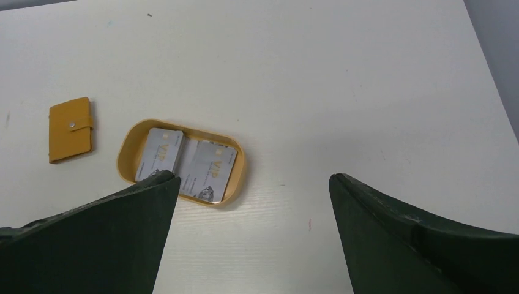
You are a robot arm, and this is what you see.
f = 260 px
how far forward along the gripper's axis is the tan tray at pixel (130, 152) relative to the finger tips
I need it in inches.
6.6 inches
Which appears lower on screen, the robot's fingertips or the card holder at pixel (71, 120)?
the robot's fingertips
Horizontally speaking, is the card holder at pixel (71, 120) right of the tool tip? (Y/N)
N
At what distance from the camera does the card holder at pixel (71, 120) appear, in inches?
17.5 inches
